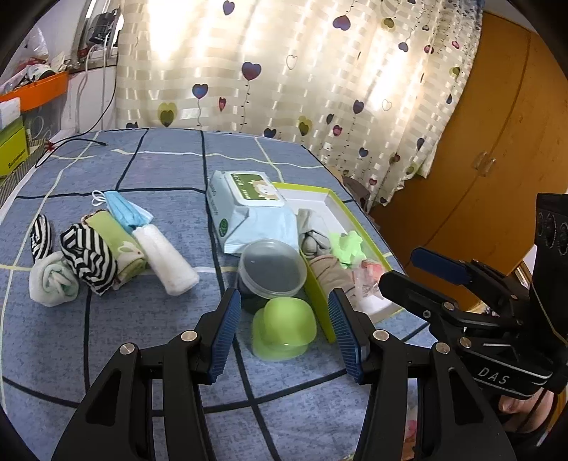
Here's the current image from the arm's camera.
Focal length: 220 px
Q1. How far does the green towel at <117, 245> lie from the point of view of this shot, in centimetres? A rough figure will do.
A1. Roughly 19 cm

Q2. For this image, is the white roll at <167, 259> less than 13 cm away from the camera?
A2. No

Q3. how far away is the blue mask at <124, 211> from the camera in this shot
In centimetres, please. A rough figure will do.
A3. Roughly 23 cm

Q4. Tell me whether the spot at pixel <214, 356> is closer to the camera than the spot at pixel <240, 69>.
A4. Yes

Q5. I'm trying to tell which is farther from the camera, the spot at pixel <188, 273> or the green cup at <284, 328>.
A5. The spot at pixel <188, 273>

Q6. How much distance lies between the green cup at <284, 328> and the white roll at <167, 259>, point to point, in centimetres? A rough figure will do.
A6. Roughly 14 cm

